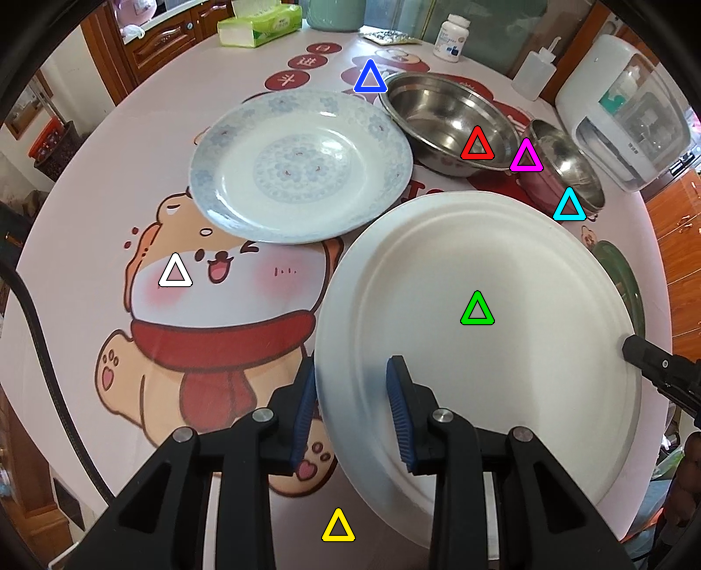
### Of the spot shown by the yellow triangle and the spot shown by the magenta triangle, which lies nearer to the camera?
The spot shown by the yellow triangle.

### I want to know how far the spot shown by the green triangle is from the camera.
Around 148 mm.

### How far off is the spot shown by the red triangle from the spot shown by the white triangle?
Around 315 mm.

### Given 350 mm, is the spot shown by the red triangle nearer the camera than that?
Yes.

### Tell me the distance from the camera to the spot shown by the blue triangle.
Around 272 mm.

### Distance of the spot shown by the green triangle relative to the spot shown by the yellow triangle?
Around 176 mm.

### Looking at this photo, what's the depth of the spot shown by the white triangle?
Around 177 mm.

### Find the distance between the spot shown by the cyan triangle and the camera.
Around 185 mm.

